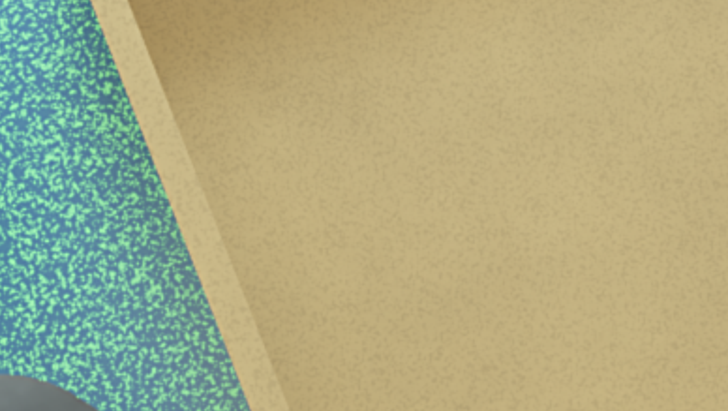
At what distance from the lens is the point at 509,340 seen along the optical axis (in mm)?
439

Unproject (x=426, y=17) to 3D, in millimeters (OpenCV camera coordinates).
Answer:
(22, -65, 468)

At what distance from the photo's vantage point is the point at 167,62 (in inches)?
18.12

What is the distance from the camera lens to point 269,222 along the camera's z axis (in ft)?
1.467

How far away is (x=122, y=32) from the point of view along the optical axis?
0.386 m

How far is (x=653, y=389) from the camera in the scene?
17.19 inches

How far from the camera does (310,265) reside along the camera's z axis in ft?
1.456

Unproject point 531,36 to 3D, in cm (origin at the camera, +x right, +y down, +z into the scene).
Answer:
(5.9, -5.9, 46.7)

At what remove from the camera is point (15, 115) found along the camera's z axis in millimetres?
457

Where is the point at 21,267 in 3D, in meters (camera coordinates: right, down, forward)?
(-0.111, 0.020, 0.444)

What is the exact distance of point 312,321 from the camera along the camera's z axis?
439 millimetres

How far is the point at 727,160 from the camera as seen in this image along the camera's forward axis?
458 millimetres
